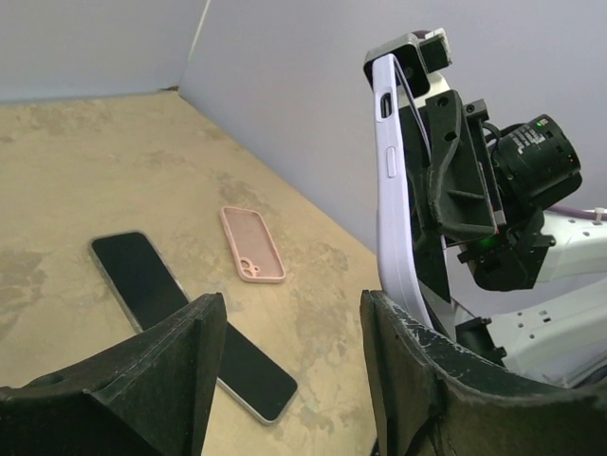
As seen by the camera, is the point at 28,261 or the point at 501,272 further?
the point at 28,261

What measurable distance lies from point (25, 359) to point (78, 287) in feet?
0.314

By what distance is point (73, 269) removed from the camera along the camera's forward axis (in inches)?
18.44

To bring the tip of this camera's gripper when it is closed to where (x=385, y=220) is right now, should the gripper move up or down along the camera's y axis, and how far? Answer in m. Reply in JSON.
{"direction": "up", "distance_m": 0.029}

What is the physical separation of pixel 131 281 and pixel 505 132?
0.426 meters

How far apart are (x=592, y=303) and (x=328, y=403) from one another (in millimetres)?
330

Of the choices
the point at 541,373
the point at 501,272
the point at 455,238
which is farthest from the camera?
the point at 541,373

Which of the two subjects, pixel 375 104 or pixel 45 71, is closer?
pixel 375 104

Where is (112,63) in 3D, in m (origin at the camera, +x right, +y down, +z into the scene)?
(-0.348, -0.300, 0.752)

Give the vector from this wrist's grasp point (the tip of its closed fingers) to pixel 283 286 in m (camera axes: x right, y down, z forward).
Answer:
(-0.027, 0.062, 0.471)

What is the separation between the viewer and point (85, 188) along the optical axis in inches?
22.36

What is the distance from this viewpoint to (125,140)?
2.264ft

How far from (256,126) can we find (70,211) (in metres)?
0.454

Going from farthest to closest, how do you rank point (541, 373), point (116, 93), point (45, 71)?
point (116, 93), point (541, 373), point (45, 71)

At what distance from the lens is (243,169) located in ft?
2.649

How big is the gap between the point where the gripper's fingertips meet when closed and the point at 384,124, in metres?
0.087

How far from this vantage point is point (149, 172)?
66.0 cm

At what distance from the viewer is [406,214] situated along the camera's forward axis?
14.7cm

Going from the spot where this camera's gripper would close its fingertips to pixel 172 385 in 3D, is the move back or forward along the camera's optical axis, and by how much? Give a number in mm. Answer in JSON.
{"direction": "back", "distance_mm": 55}

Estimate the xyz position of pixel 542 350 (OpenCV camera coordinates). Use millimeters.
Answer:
(277, 141, 459)

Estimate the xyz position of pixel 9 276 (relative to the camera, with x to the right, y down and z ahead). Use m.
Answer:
(-0.304, 0.051, 0.427)

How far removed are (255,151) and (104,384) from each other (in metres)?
0.862

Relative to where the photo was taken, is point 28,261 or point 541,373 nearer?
point 28,261

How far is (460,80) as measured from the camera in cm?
67.3

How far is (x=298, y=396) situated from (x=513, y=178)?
13.53 inches

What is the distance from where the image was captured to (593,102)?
0.598 meters

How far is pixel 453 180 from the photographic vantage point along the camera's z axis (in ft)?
0.851
